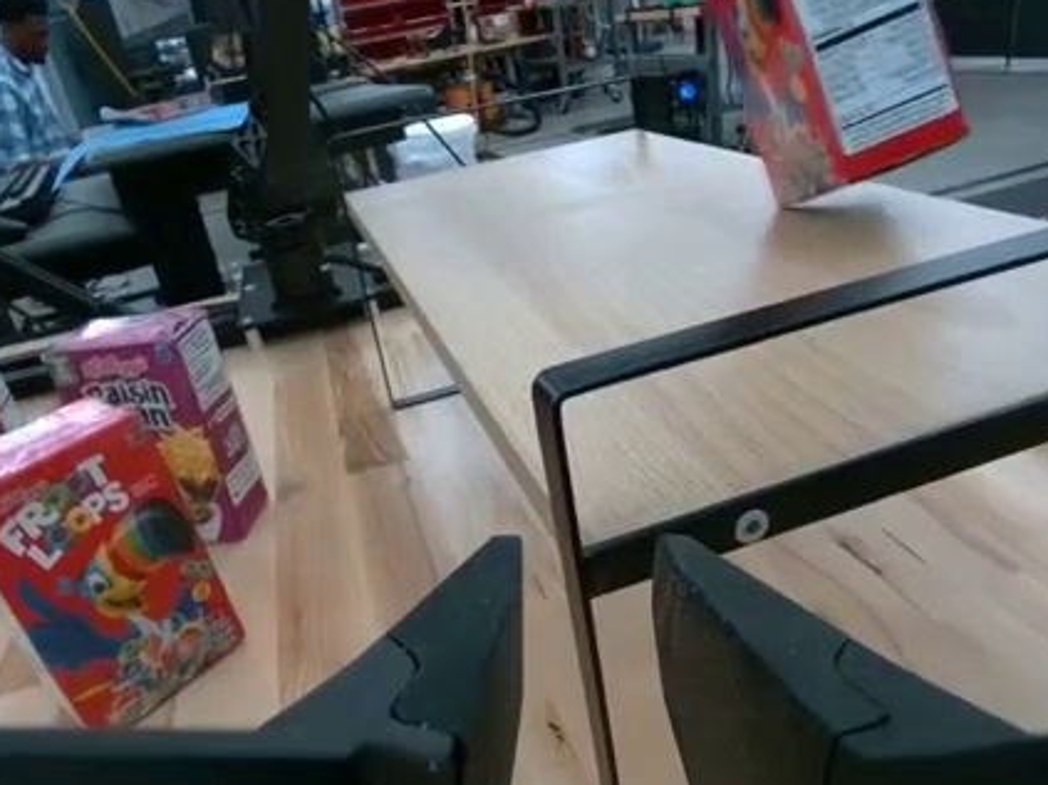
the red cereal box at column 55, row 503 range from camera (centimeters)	29.3
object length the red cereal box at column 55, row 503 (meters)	0.127
